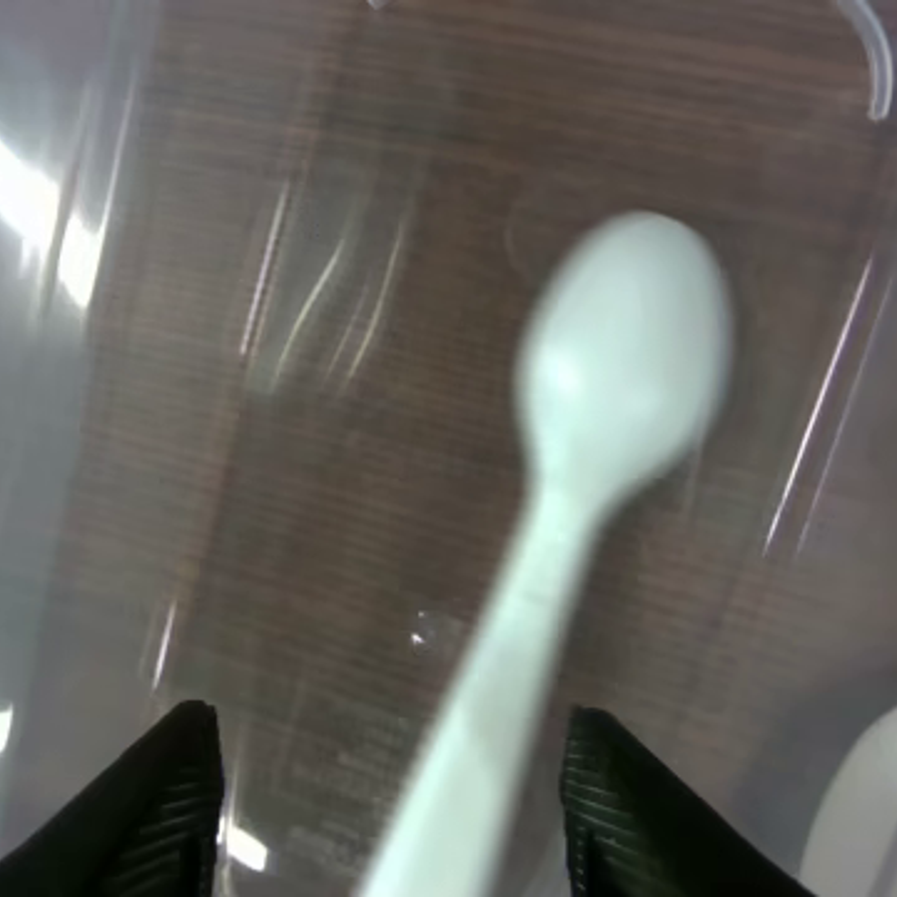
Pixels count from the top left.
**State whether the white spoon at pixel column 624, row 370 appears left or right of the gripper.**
Right.

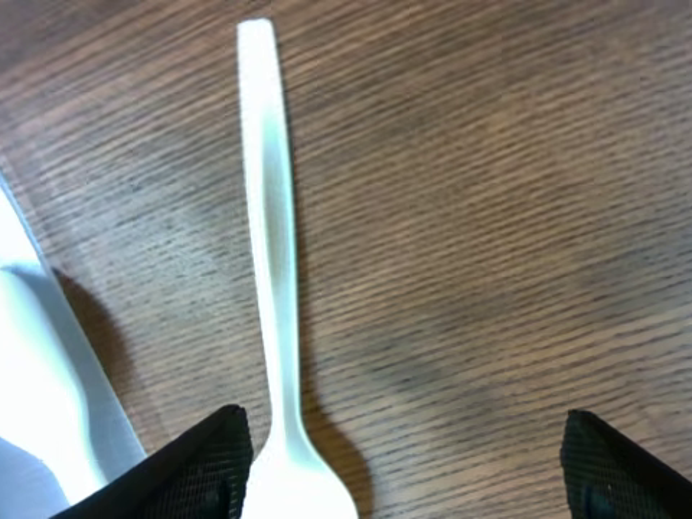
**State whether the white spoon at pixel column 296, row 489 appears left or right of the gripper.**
Left.

